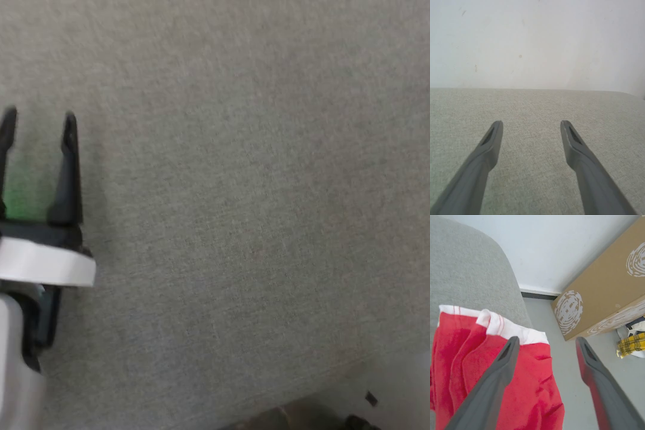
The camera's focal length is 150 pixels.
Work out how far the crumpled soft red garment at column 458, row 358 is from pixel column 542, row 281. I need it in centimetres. Best guess: 63.8 cm.
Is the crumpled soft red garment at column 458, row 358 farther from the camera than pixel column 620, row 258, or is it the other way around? Farther: pixel column 620, row 258
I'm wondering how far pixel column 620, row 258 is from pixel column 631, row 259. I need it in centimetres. Around 4.1 cm.
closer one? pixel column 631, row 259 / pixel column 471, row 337 Pixel column 471, row 337 is nearer.
